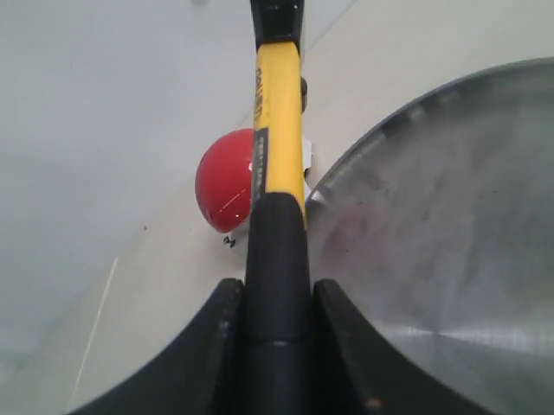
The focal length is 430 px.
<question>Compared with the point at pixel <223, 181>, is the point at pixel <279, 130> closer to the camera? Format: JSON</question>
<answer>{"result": true}</answer>
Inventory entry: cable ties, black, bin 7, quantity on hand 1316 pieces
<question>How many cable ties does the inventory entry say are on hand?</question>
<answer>The entry lists 1316 pieces on hand.</answer>
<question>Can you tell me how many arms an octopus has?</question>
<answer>An octopus has eight arms.</answer>
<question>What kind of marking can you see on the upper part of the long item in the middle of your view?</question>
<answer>Dark markings on a bright band</answer>
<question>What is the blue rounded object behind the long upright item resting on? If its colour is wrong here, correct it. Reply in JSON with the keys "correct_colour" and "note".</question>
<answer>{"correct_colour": "red", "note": "The rounded object is red, not blue, and it appears to be on a pale surface."}</answer>
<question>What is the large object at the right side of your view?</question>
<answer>It is a round, grey metallic dish or pan.</answer>
